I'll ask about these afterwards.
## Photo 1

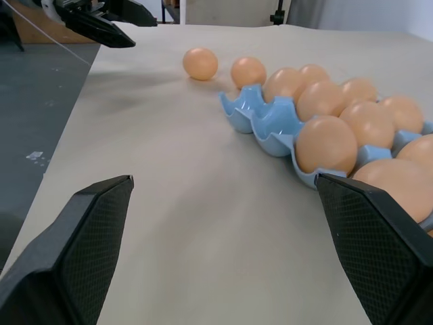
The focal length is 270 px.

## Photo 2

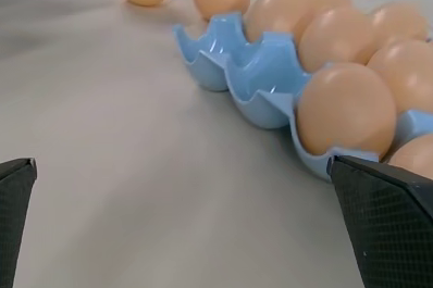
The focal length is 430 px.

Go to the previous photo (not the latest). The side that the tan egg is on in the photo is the right.
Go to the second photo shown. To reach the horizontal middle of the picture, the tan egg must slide left.
